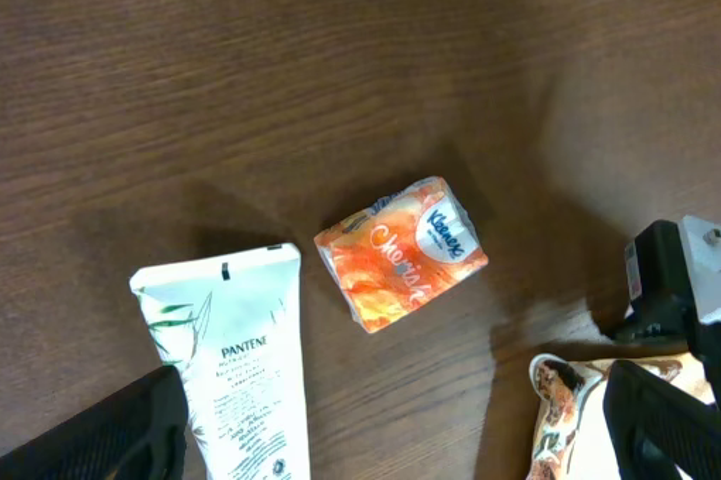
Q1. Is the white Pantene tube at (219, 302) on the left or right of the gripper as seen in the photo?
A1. From what I can see, left.

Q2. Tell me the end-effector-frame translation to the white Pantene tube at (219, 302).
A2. Move the gripper 7.7cm left, 4.5cm down and 9.2cm forward.

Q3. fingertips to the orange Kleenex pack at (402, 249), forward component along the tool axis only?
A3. Around 12.6cm forward.

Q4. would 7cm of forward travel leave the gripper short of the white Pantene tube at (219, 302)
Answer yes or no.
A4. yes

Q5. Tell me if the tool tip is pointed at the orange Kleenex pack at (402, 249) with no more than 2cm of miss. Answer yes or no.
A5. no

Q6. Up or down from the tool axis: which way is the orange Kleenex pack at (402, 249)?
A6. You'd move down.

